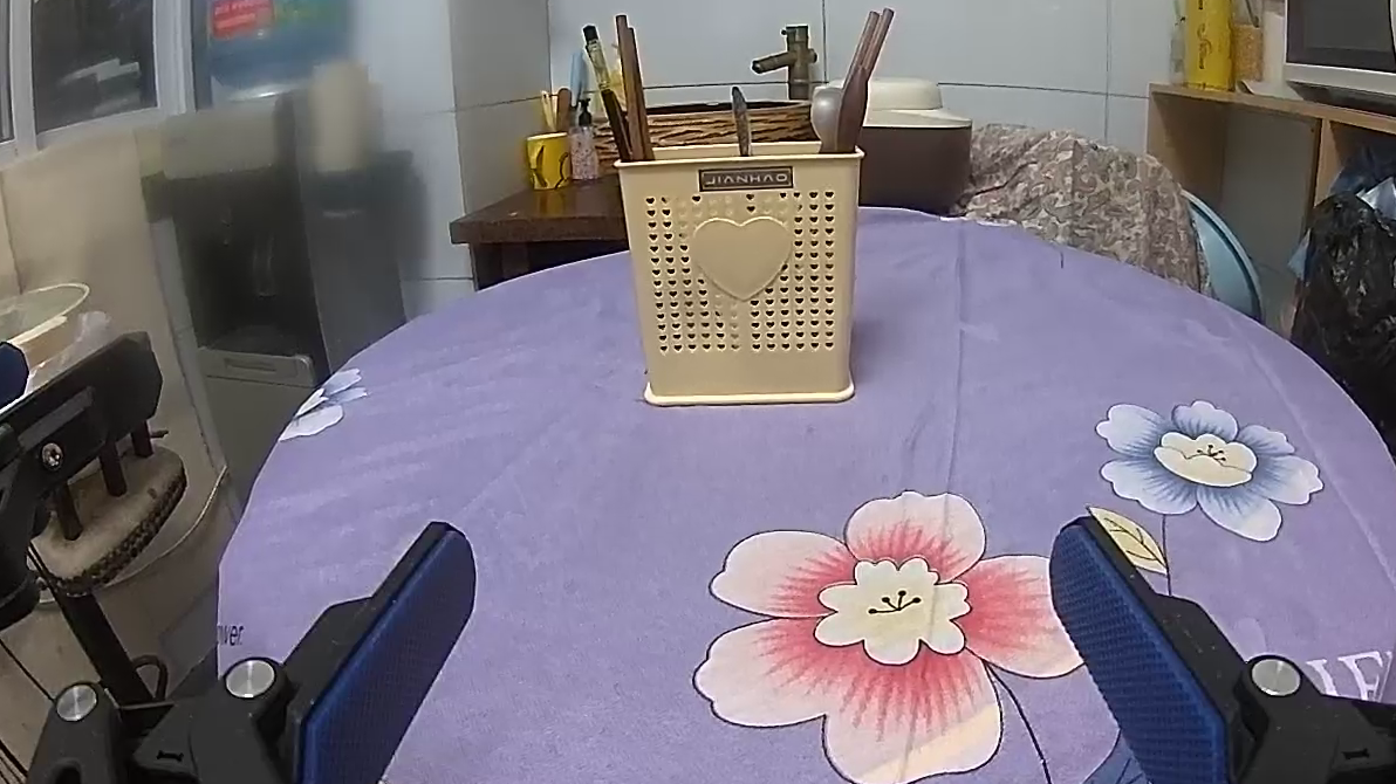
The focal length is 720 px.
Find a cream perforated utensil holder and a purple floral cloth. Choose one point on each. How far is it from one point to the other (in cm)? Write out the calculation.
Cream perforated utensil holder: pixel (744, 249), depth ≈ 41.6 cm
Purple floral cloth: pixel (762, 777), depth ≈ 19.9 cm
Difference in the image plane ≈ 18.9 cm
Depth difference = 41.6 − 19.9 = 21.7 cm
Straight-line distance = √(difference in the image plane² + depth difference²) = √(18.9² + 21.7²) = 28.8 cm
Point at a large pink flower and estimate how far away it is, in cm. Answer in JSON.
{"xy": [880, 635], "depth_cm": 26.0}
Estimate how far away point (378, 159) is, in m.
1.004
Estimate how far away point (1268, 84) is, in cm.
95.2
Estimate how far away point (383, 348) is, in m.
0.553
